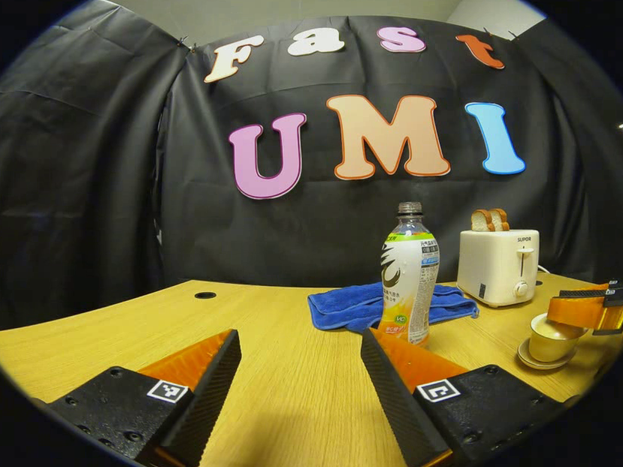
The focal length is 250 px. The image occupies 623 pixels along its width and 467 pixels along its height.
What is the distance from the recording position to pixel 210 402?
0.074 metres

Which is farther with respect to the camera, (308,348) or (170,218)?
(170,218)

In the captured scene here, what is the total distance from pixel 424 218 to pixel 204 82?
102.2 centimetres

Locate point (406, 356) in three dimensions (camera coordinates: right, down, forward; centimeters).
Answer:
(5.0, 7.3, 10.5)

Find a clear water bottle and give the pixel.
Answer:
(409, 276)

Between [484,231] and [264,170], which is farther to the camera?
[264,170]

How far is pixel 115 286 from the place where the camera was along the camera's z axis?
53.1 centimetres

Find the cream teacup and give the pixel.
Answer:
(549,342)

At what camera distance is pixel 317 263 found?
67.9cm

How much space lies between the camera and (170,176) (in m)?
0.700

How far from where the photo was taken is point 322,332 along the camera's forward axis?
1.128 ft

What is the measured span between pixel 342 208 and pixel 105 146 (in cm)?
77.0

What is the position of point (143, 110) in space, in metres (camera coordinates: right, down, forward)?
(-0.596, -0.496, 0.593)

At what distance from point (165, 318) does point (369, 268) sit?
1.718 feet

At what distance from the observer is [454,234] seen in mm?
603

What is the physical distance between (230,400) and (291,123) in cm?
77.5

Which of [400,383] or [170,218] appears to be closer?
[400,383]

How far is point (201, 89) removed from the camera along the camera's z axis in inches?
28.27

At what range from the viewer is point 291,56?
0.689 metres
